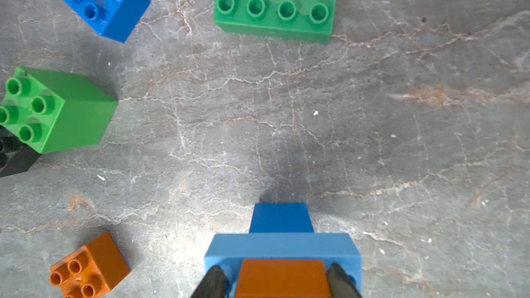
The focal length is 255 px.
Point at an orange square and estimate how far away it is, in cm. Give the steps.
Pixel: (90, 271)
Edge pixels: (75, 251), (103, 296)
Apparent size = sqrt((103 - 75)^2 + (296 - 251)^2) = 53 px
Actual size ≈ 3.1 cm
Depth = focal length * actual size / apparent size = 255 * 3.1 / 53 = 14.9 cm
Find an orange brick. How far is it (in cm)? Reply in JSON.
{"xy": [282, 294], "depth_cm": 8.2}
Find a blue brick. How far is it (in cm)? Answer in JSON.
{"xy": [280, 218], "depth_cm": 14.4}
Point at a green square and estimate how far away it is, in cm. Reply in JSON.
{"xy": [56, 109], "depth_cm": 13.1}
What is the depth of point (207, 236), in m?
0.168
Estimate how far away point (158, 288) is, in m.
0.176
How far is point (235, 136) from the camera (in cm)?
16.1
